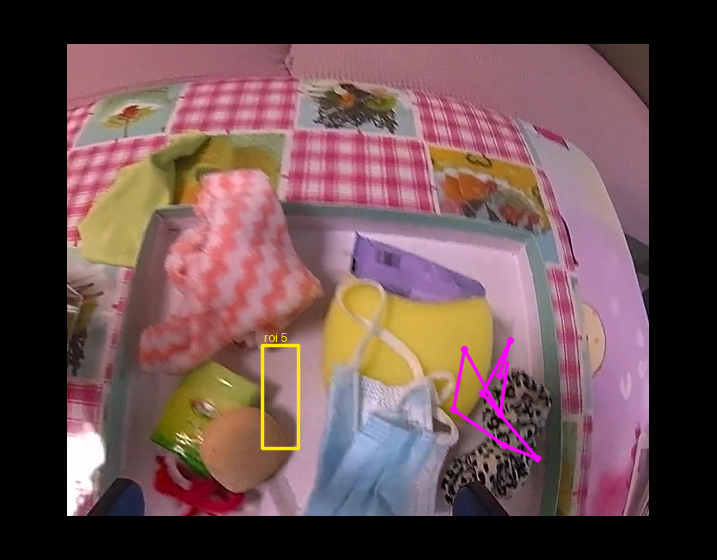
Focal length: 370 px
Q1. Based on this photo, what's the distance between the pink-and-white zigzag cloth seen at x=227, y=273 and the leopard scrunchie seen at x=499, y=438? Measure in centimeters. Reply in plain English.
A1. distance from the pink-and-white zigzag cloth seen at x=227, y=273 to the leopard scrunchie seen at x=499, y=438 is roughly 17 cm

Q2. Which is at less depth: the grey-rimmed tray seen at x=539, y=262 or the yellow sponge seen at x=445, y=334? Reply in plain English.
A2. Weighing the grey-rimmed tray seen at x=539, y=262 against the yellow sponge seen at x=445, y=334 for camera distance, the nearer is the yellow sponge.

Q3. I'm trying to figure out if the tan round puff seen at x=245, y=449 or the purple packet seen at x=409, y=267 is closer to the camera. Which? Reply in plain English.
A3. From the camera's viewpoint, the closer of the tan round puff seen at x=245, y=449 and the purple packet seen at x=409, y=267 is the tan round puff.

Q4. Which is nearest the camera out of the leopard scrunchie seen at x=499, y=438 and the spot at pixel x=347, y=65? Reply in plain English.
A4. Of the leopard scrunchie seen at x=499, y=438 and the spot at pixel x=347, y=65, the one in front from the camera's view is the leopard scrunchie seen at x=499, y=438.

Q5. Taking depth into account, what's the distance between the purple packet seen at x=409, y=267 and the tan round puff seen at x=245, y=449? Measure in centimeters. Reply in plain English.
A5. Between the purple packet seen at x=409, y=267 and the tan round puff seen at x=245, y=449, the distance is 16 cm.

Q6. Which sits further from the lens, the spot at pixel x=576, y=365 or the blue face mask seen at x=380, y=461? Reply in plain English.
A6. Seen from the camera, of the blue face mask seen at x=380, y=461 and the spot at pixel x=576, y=365 the further one is the spot at pixel x=576, y=365.

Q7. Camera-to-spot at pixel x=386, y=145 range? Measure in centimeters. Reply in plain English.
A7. From where the picture was taken, the spot at pixel x=386, y=145 is about 34 cm away.

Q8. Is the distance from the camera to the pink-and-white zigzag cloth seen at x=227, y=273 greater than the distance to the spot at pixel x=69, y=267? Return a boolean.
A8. False

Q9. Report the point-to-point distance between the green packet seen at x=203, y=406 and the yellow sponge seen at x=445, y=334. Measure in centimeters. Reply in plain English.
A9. The straight-line distance between the green packet seen at x=203, y=406 and the yellow sponge seen at x=445, y=334 is 15 cm.

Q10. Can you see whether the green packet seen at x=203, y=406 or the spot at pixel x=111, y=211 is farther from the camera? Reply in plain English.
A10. Comparing the spot at pixel x=111, y=211 and the green packet seen at x=203, y=406, the more distant object is the spot at pixel x=111, y=211.

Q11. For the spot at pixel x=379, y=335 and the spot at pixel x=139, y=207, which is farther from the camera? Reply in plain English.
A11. Checking the spot at pixel x=379, y=335 against the spot at pixel x=139, y=207, the farther from the camera turns out to be the spot at pixel x=139, y=207.

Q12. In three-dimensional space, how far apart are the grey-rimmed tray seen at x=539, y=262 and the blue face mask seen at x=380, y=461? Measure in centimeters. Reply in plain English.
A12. The Euclidean distance from the grey-rimmed tray seen at x=539, y=262 to the blue face mask seen at x=380, y=461 measures 19 cm.

